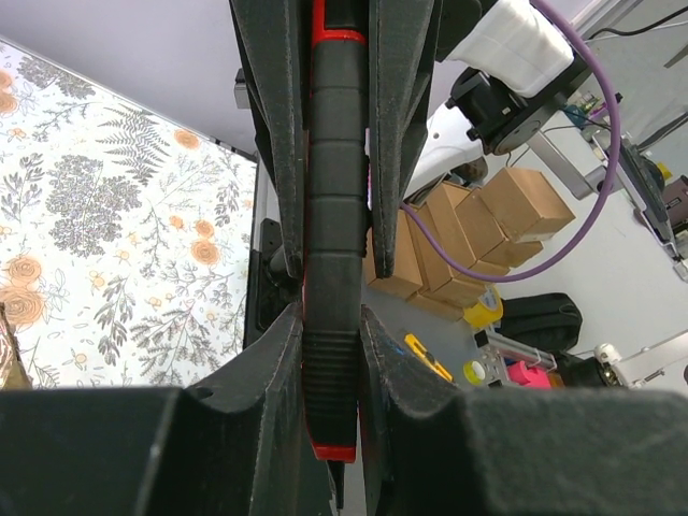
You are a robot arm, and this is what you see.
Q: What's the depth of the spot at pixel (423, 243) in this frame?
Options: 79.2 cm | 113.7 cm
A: 79.2 cm
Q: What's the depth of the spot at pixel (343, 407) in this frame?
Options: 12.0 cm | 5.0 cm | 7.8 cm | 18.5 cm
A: 12.0 cm
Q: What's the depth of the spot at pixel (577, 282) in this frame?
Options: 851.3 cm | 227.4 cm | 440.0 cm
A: 227.4 cm
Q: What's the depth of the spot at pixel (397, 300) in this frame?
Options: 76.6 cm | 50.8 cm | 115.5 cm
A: 76.6 cm
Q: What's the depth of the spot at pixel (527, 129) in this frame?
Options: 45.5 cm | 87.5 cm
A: 45.5 cm
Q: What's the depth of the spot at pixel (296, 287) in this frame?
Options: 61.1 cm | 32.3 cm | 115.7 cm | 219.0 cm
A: 61.1 cm
